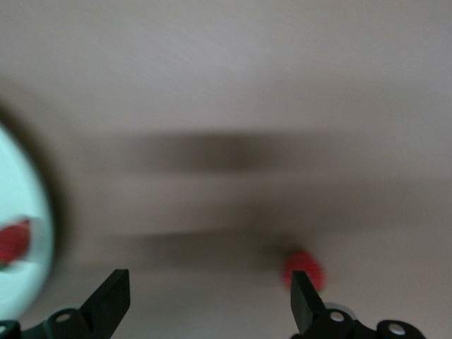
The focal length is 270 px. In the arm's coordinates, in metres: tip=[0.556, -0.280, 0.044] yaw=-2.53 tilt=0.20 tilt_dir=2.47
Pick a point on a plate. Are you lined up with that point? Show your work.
Plate: at (25, 205)
Spot straight below the gripper: (211, 235)
Offset right in the image ≈ -0.132 m
Offset up in the image ≈ 0.031 m
Image right, in the arm's axes = (cos(yaw), sin(yaw)) = (cos(-2.53), sin(-2.53)) = (-0.819, -0.574)
Image up, in the arm's axes = (-sin(yaw), cos(yaw)) = (0.574, -0.819)
Move = offset right × image right + offset up × image up = -0.132 × (-0.819, -0.574) + 0.031 × (0.574, -0.819) = (0.126, 0.050) m
Goal = tip + move = (0.556, -0.280) + (0.126, 0.050) = (0.682, -0.230) m
Distance to move = √(0.126² + 0.050²) = 0.136 m
Lined up (within 0.02 m)? 0.136 ≥ 0.02, so no
